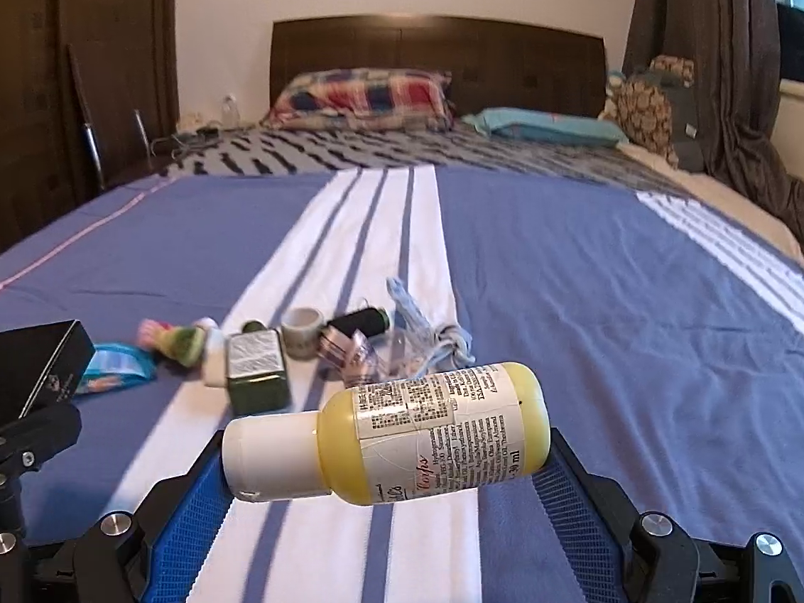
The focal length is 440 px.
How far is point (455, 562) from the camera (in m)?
0.177
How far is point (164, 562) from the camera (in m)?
0.063
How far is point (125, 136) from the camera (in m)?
1.459
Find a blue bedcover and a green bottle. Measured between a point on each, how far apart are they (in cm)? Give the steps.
Blue bedcover: at (633, 312), depth ≈ 37.7 cm
Green bottle: at (258, 372), depth ≈ 26.9 cm
Offset in the image plane ≈ 32.5 cm
Depth offset = 37.7 - 26.9 = 10.8 cm
Distance = sqrt(offset in the image plane^2 + depth offset^2) = sqrt(32.5^2 + 10.8^2) = 34.2 cm
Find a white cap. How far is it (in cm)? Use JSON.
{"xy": [275, 458], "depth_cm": 9.8}
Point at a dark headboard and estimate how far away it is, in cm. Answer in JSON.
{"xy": [441, 45], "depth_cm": 158.4}
